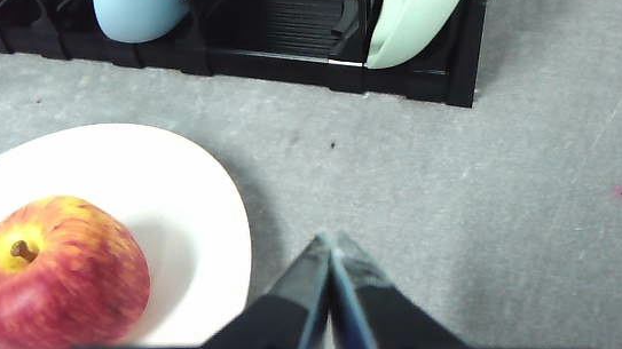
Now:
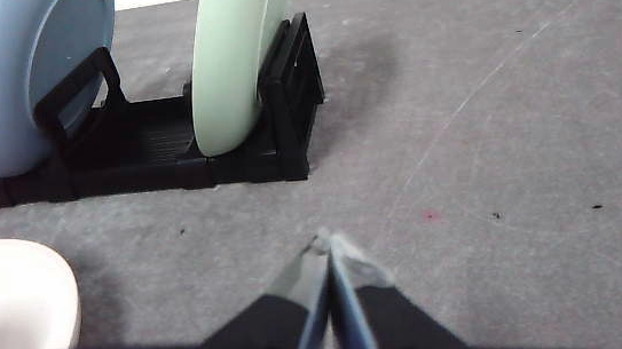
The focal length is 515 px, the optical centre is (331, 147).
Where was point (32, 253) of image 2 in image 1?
[190, 154]
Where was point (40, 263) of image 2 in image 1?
[196, 166]
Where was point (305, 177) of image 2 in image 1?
[469, 105]
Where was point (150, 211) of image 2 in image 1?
[294, 110]
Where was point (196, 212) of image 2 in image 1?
[345, 123]
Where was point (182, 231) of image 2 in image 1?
[333, 145]
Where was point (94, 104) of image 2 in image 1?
out of view
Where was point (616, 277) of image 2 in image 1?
out of view
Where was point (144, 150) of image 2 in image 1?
[279, 25]
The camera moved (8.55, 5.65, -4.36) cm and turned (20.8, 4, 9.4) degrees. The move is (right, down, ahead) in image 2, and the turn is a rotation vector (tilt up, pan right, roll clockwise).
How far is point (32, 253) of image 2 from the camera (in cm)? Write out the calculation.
In image 1: (190, 154)
Lens distortion: small
Without the rotation = (190, 154) rotated by (-20.8, -4, -9.4) degrees = (156, 382)
Disparity in y = 382 - 253 = 129 px
Pixels from centre = 382 - 147 = 235 px
Depth = (focal length * move down - pixels from centre * move ahead) / disparity = (515 * 5.65 - 235 * (-4.36)) / 129 = (2909.75 - (-1024.6)) / 129 = 3934.35 / 129 = 30.5 cm
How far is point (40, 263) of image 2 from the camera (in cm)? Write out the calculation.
In image 1: (196, 166)
Lens distortion: small
Without the rotation = (196, 166) rotated by (-20.8, -4, -9.4) degrees = (164, 395)
Disparity in y = 395 - 263 = 132 px
Pixels from centre = 395 - 147 = 248 px
Depth = (focal length * move down - pixels from centre * move ahead) / disparity = (515 * 5.65 - 248 * (-4.36)) / 132 = (2909.75 - (-1081.28)) / 132 = 3991.03 / 132 = 30.2 cm
